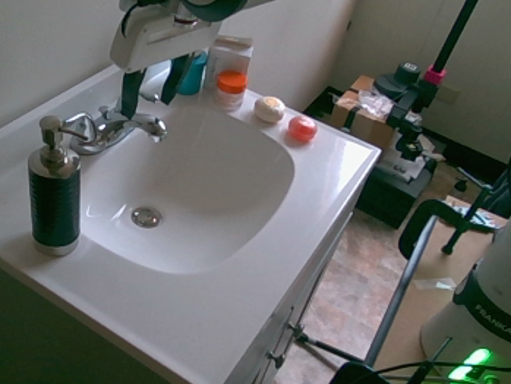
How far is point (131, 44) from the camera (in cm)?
74.1
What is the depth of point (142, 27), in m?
0.73
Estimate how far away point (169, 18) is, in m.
0.76
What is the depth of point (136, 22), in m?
0.73
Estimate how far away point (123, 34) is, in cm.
74.3
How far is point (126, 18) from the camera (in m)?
0.72
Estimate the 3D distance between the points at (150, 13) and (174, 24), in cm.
5.1
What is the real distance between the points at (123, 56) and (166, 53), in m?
0.08
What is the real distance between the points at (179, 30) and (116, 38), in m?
0.10
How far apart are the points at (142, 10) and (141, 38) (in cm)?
3.4
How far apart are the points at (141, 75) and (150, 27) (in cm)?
8.6
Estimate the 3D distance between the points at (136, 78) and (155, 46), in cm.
5.5
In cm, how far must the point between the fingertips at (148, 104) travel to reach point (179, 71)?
7.0
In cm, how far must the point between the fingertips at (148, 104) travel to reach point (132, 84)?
7.9
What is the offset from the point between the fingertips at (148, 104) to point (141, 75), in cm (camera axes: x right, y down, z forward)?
-0.5, -2.6, -8.7
